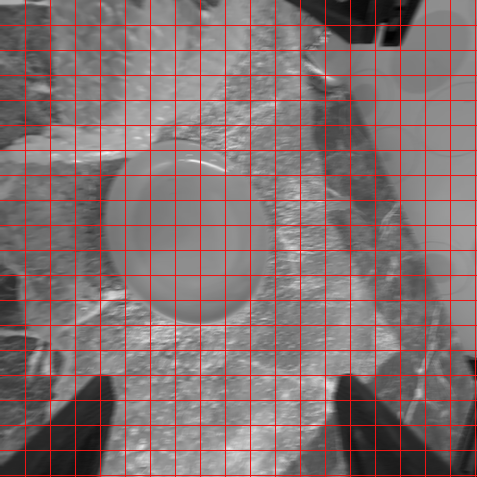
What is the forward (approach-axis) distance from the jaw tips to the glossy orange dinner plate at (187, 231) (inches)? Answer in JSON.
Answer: {"answer_in": 6.1}
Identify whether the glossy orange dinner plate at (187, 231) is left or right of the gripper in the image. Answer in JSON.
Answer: {"answer": "left"}
